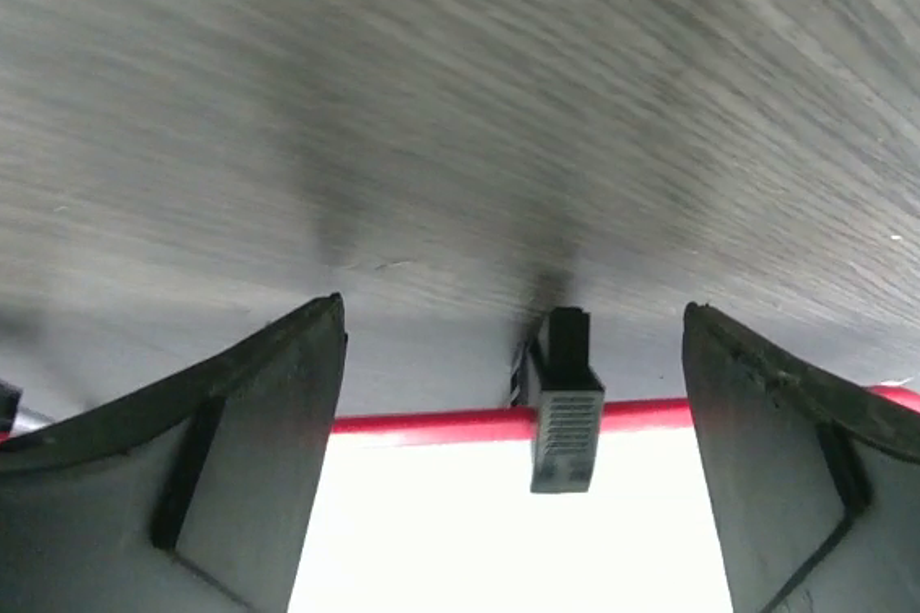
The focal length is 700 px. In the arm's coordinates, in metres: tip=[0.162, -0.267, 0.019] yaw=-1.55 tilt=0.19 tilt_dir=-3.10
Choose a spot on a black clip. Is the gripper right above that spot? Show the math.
Black clip: at (563, 402)
Where the gripper would land: (511, 281)
Offset right in the image ~ 0.010 m
Offset up in the image ~ -0.003 m
Image right, in the arm's axes = (cos(yaw), sin(yaw)) = (cos(-1.55), sin(-1.55)) = (0.021, -1.000)
Image up, in the arm's axes = (-sin(yaw), cos(yaw)) = (1.000, 0.021)
Move = offset right * image right + offset up * image up = 0.010 * (0.021, -1.000) + (-0.003) * (1.000, 0.021) = (-0.003, -0.010) m
New position = tip + move = (0.162, -0.267) + (-0.003, -0.010) = (0.159, -0.277) m
Length of the move = sqrt((-0.003)**2 + (-0.010)**2) = 0.010 m
Lined up (within 0.02 m)? 0.010 < 0.02, so yes
